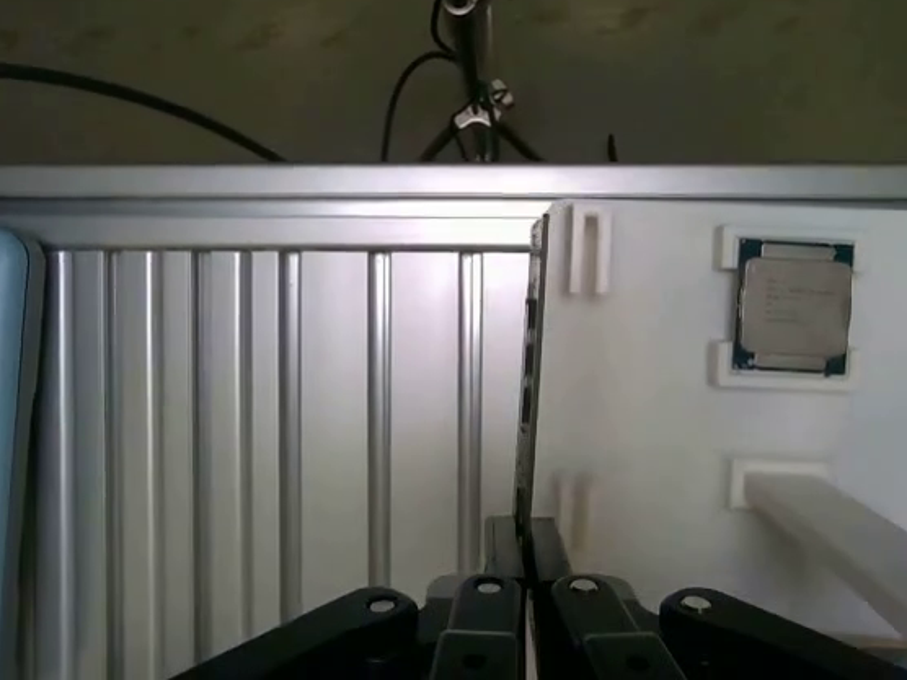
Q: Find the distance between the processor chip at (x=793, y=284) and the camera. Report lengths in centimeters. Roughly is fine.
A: About 25 centimeters.
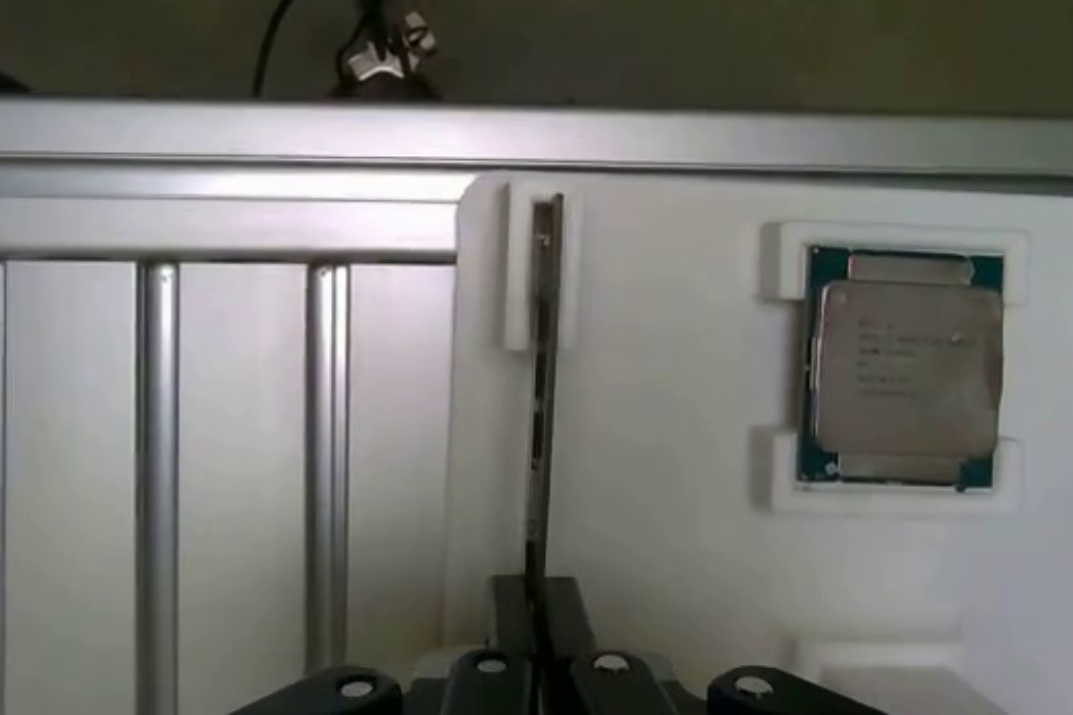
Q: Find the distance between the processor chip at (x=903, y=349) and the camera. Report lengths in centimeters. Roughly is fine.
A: About 18 centimeters.
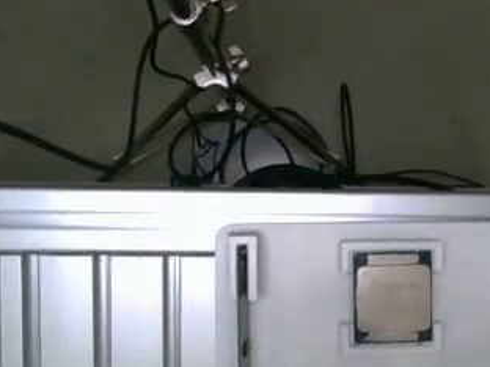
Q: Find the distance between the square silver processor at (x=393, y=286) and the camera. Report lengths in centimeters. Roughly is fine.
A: About 35 centimeters.
